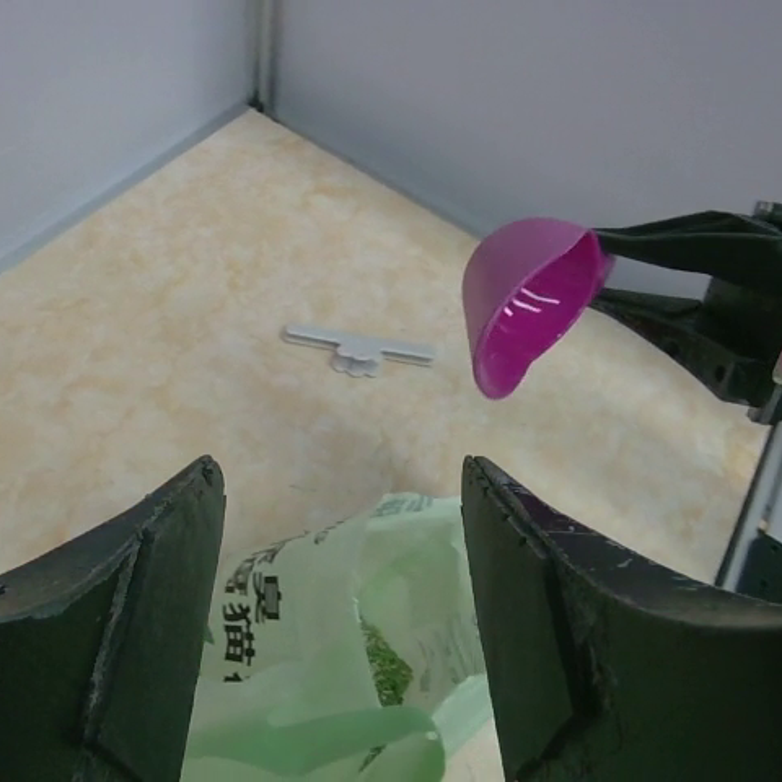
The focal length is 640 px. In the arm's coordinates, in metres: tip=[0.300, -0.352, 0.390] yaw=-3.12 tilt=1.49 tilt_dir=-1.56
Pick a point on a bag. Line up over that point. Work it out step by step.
Bag: pixel (298, 652)
Going straight down, the gripper lands at: (313, 614)
Offset right in the picture ≈ -0.004 m
Offset up in the picture ≈ -0.010 m
Picture right, in the arm's axes = (cos(yaw), sin(yaw)) = (cos(-3.12), sin(-3.12)) = (-1.000, -0.022)
Picture up, in the arm's axes = (-sin(yaw), cos(yaw)) = (0.022, -1.000)
Move = offset right × picture right + offset up × picture up = -0.004 × (-1.000, -0.022) + (-0.010) × (0.022, -1.000) = (0.004, 0.010) m
Goal = tip + move = (0.300, -0.352) + (0.004, 0.010) = (0.304, -0.342) m
Length of the move = √(0.004² + 0.010²) = 0.011 m
Already lined up (within 0.02 m)? 0.011 < 0.02, so yes
